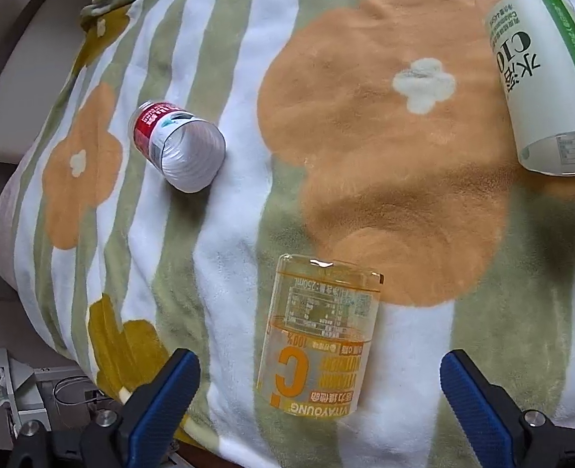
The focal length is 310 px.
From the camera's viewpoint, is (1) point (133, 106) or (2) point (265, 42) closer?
(2) point (265, 42)

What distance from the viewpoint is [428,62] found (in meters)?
0.18

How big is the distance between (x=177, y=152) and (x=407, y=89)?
18.0 cm

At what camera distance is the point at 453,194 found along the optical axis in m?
0.16

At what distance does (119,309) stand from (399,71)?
38.1cm

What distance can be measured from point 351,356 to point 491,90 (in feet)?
0.59

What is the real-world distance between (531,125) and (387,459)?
20.7cm

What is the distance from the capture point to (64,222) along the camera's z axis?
1.452ft

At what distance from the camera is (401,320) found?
0.540 feet

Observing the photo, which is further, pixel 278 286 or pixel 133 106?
pixel 133 106

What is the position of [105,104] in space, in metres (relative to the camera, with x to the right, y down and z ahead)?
(-0.321, -0.232, 0.438)

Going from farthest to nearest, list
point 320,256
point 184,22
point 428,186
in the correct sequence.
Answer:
1. point 184,22
2. point 320,256
3. point 428,186

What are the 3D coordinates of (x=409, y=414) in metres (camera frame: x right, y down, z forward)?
(0.070, 0.105, 0.147)

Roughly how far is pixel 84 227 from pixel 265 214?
1.213 feet

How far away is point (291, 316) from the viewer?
145mm

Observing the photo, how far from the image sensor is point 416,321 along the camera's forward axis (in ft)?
0.52

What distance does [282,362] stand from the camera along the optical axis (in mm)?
142

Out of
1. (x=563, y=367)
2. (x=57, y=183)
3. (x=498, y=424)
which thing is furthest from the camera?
(x=57, y=183)

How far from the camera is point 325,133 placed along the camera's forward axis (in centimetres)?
21.7

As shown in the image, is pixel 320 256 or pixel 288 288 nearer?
pixel 288 288

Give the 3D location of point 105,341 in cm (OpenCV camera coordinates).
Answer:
(-25.5, 13.8, 35.3)

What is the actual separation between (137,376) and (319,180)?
0.30 metres

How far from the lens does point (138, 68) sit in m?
0.42
